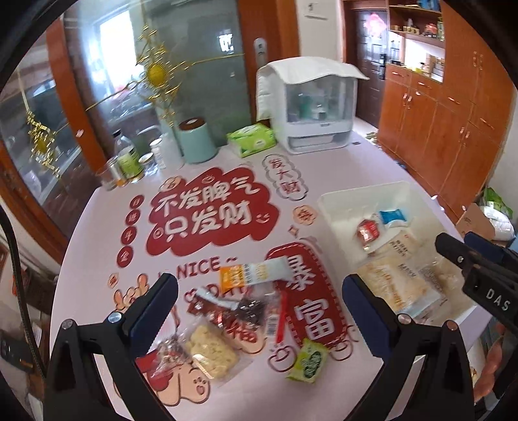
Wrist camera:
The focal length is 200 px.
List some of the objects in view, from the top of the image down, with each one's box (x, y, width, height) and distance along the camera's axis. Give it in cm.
white cloth: [256, 56, 113, 64], 38.6 cm
teal canister: [178, 118, 39, 46], 55.7 cm
green snack packet: [227, 123, 49, 35], 56.1 cm
clear plastic bottle: [113, 130, 31, 53], 51.7 cm
white plastic bin: [318, 181, 156, 144], 36.4 cm
blue snack packet: [378, 209, 31, 19], 35.2 cm
red snack wrapper: [356, 219, 24, 31], 33.6 cm
clear bag of crackers: [357, 230, 88, 89], 24.2 cm
orange and white packet: [220, 256, 74, 37], 32.1 cm
red snack wrapper: [187, 294, 48, 34], 28.0 cm
clear bag of crackers: [179, 315, 73, 68], 22.7 cm
green snack packet: [287, 338, 42, 45], 21.8 cm

